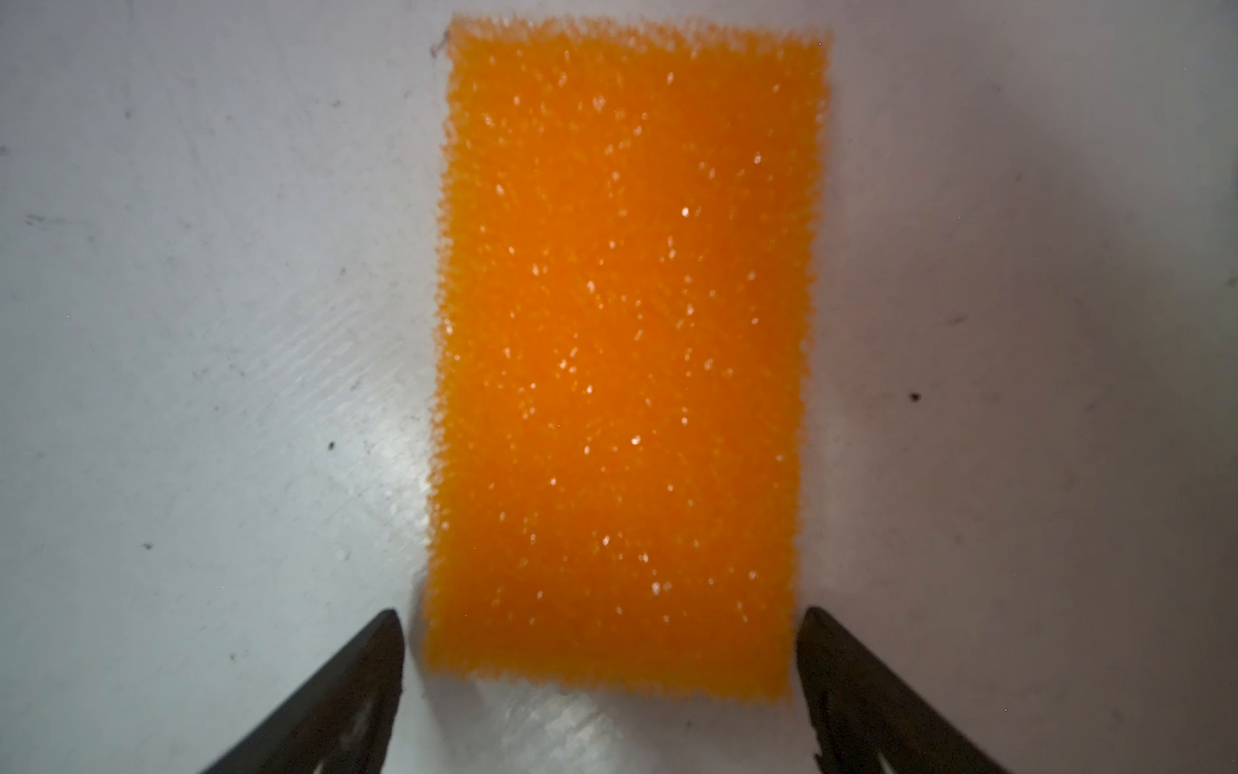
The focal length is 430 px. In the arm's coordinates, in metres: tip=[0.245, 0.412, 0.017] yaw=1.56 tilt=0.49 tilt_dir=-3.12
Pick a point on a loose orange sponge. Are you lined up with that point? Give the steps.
Loose orange sponge: at (616, 362)
Going straight down, the gripper lands at: (601, 621)
Gap right in the picture ≈ 0.002 m
Gap up in the picture ≈ 0.056 m
Picture right, in the arm's axes = (cos(yaw), sin(yaw)) = (cos(1.56), sin(1.56)) = (0.011, 1.000)
Picture up, in the arm's axes = (-sin(yaw), cos(yaw)) = (-1.000, 0.011)
Move = gap right × picture right + gap up × picture up = 0.002 × (0.011, 1.000) + 0.056 × (-1.000, 0.011) = (-0.056, 0.003) m
Target = tip + move = (0.245, 0.412) + (-0.056, 0.003) = (0.189, 0.415) m
Length of the move = √((-0.056)² + 0.003²) = 0.056 m
Lined up (within 0.02 m)? 0.056 ≥ 0.02, so no
